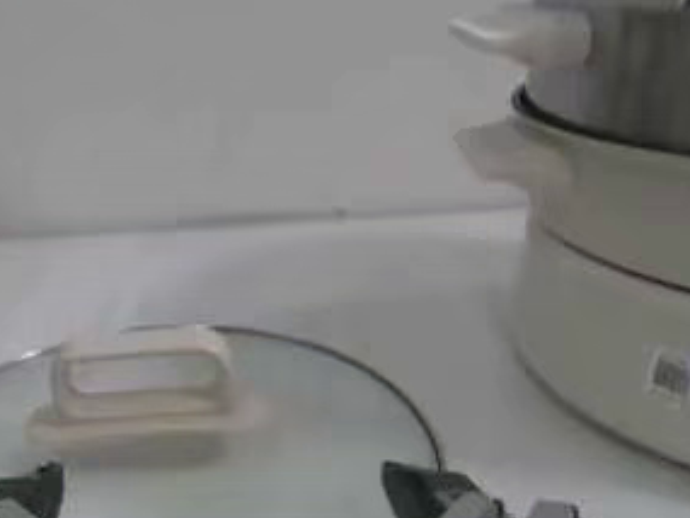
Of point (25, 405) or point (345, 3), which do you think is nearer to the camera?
point (25, 405)

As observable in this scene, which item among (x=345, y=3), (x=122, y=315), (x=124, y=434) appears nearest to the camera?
(x=124, y=434)

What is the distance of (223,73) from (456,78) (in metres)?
0.196

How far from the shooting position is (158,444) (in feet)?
1.300

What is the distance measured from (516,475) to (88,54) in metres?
0.483

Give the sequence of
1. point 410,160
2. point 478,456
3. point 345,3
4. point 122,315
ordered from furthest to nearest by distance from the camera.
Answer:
point 410,160, point 345,3, point 122,315, point 478,456

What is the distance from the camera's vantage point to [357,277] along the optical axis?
23.94 inches

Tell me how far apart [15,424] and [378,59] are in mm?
434

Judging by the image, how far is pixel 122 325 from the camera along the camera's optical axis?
530mm

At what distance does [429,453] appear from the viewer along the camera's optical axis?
0.401 metres

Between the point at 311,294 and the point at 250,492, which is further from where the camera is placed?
the point at 311,294

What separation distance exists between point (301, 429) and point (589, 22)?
231mm

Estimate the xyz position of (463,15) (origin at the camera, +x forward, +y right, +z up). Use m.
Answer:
(0.689, 0.092, 0.198)

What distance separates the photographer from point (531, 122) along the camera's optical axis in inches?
16.29

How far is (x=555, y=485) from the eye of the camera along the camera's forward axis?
1.262ft

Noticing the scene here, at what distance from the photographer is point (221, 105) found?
68.7 centimetres

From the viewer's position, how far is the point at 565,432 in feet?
1.396

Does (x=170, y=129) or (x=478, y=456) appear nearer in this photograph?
(x=478, y=456)

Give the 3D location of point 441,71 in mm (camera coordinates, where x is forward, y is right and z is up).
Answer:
(703, 77, 157)

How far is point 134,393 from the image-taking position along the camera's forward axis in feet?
1.180

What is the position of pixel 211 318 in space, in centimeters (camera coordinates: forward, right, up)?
(54.4, -9.3, -4.1)

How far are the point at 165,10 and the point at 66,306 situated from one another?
0.263m

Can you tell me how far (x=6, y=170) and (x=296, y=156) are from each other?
26.2 cm
